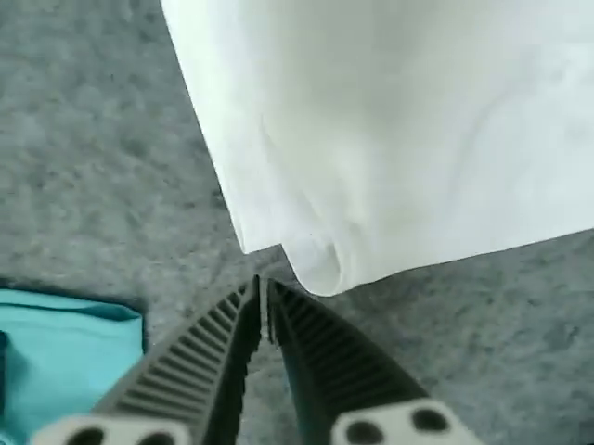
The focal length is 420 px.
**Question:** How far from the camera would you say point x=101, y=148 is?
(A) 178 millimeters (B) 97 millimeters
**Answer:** A

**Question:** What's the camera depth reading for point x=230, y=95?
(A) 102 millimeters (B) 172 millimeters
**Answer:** B

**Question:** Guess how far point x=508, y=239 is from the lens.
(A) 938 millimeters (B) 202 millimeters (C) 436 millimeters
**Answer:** B

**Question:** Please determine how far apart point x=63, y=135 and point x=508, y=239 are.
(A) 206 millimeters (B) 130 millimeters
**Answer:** A

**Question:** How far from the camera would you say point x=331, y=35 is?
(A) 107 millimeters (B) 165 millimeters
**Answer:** B

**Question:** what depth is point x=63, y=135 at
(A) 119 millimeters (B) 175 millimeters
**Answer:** B

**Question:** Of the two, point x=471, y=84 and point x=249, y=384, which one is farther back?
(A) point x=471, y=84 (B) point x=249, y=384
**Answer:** B

